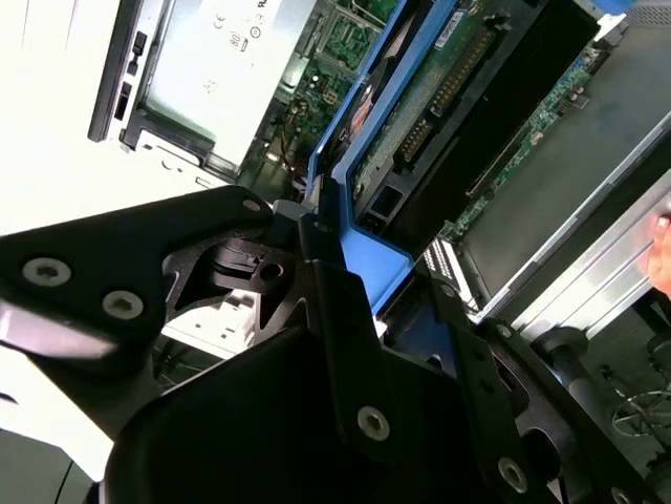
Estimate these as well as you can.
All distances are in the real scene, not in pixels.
Pixel (25, 268) to pixel (478, 459), how far? A rough figure will do.
0.08 m
Pixel (454, 238) to pixel (145, 164), how far? A rough figure will do.
0.34 m
Pixel (324, 17) to pixel (635, 321), how far? A rough figure will do.
1.73 m
How much farther from the camera is pixel (454, 238) than pixel (478, 459)? A rough figure will do.
0.42 m
I need to know which of pixel (612, 351) and pixel (145, 164) is farther from the camera.
pixel (612, 351)
What's the range from the camera to pixel (324, 17)? A rough figure will do.
0.35 m
Give me the depth of pixel (635, 321). A rough figure will do.
1.55 m
